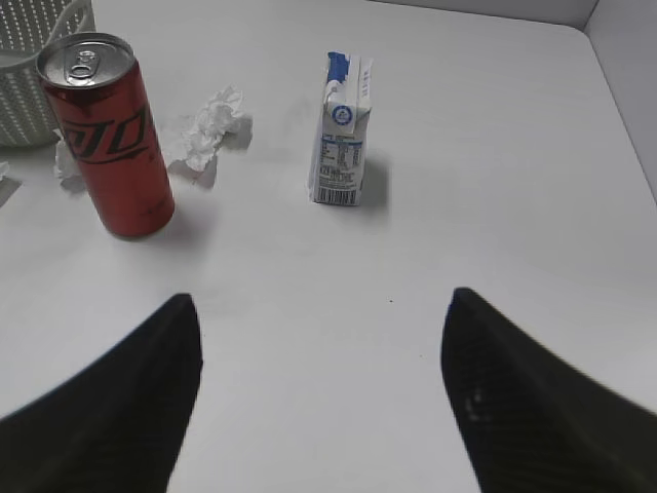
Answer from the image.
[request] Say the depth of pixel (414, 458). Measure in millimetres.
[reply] 304 millimeters.
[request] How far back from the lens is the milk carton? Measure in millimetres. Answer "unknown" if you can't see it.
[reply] 358 millimeters.
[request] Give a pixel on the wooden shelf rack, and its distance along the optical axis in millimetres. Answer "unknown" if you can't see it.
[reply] unknown
